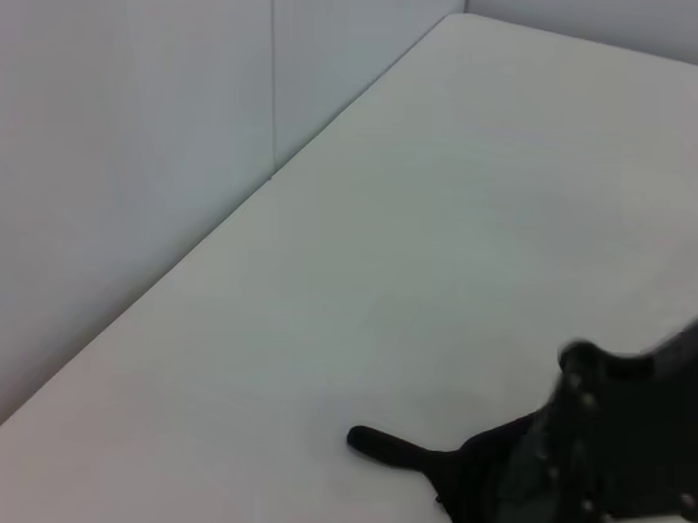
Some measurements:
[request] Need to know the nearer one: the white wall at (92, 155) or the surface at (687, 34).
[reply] white wall at (92, 155)
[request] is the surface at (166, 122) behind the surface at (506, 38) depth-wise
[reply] no
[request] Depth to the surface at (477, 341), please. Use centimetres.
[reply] 48.3
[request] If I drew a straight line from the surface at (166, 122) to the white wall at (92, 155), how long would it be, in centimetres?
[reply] 6.1
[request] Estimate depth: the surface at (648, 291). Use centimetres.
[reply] 52.8
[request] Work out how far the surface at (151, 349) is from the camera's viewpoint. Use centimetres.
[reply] 46.5
